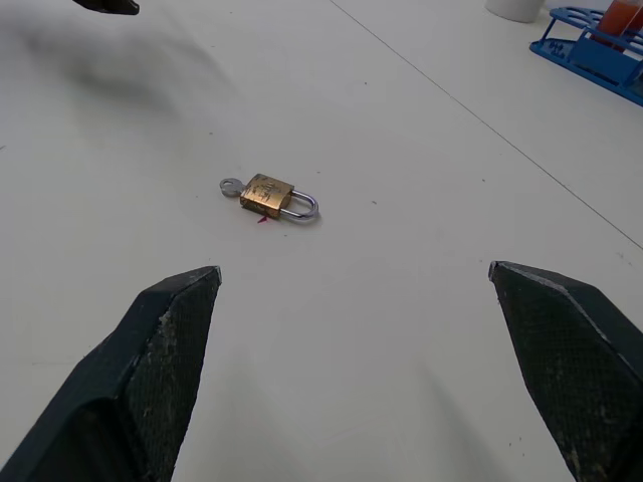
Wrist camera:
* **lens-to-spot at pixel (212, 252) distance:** 19.5 cm
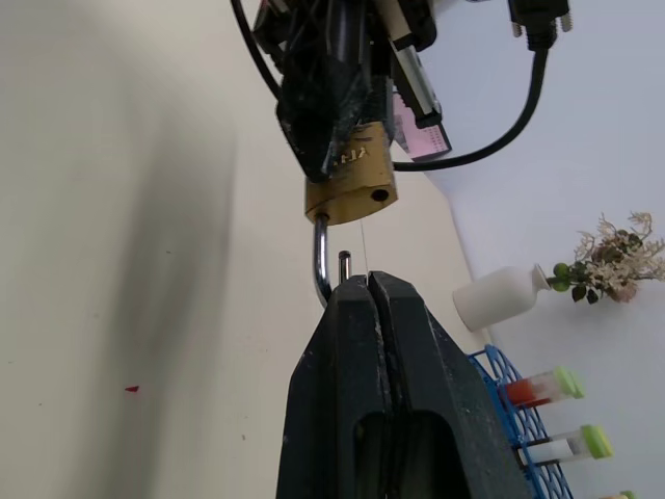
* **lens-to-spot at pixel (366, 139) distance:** 11.5 cm
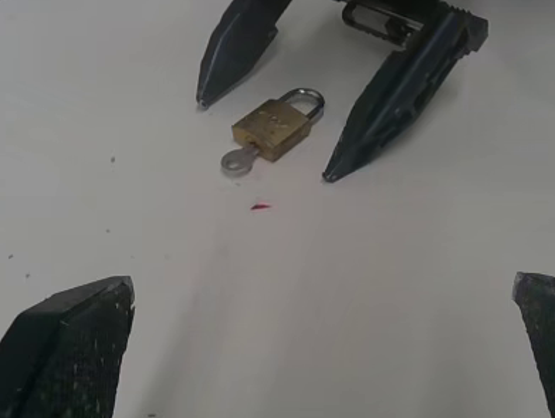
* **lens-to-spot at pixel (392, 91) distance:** 20.2 cm
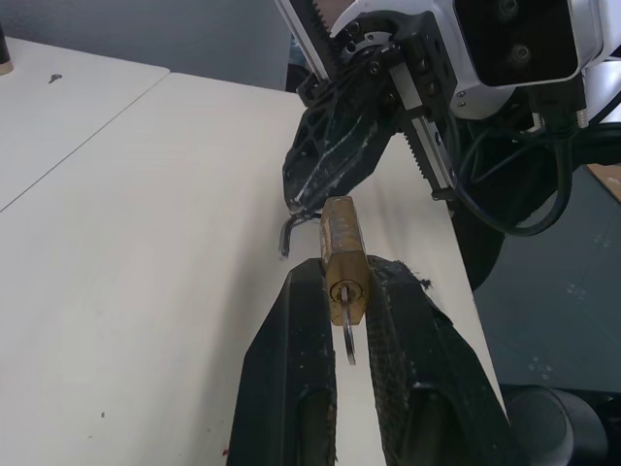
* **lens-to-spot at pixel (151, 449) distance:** 18.8 cm
